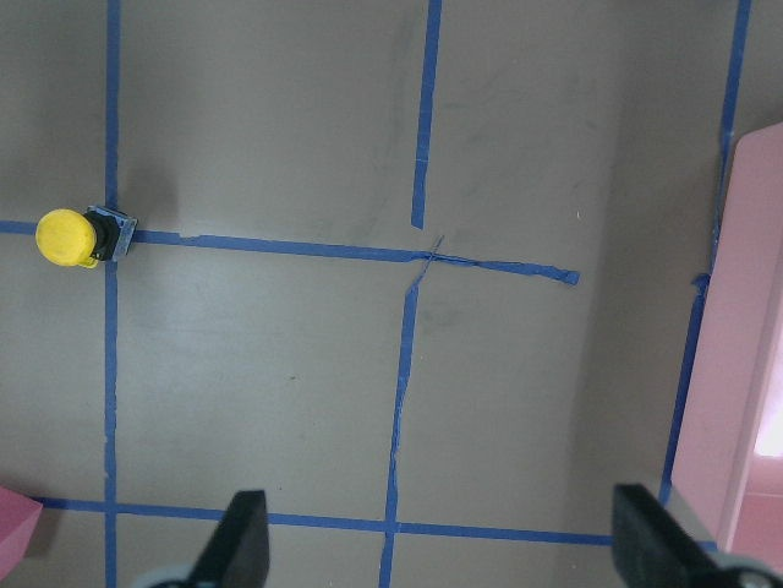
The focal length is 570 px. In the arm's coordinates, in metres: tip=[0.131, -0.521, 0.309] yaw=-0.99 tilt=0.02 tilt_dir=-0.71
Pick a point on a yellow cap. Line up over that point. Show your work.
Yellow cap: at (66, 238)
Spot straight below the gripper: (405, 329)
Gap right in the image ≈ -0.225 m
Gap up in the image ≈ 0.080 m
Image right, in the arm's axes = (cos(yaw), sin(yaw)) = (cos(-0.99), sin(-0.99)) = (0.549, -0.836)
Image up, in the arm's axes = (-sin(yaw), cos(yaw)) = (0.836, 0.549)
Move = gap right × image right + gap up × image up = -0.225 × (0.549, -0.836) + 0.080 × (0.836, 0.549) = (-0.057, 0.232) m
New position = tip + move = (0.131, -0.521) + (-0.057, 0.232) = (0.074, -0.289) m
Length of the move = √((-0.057)² + 0.232²) = 0.239 m
Lined up before the move (within 0.02 m)? 0.239 ≥ 0.02, so no
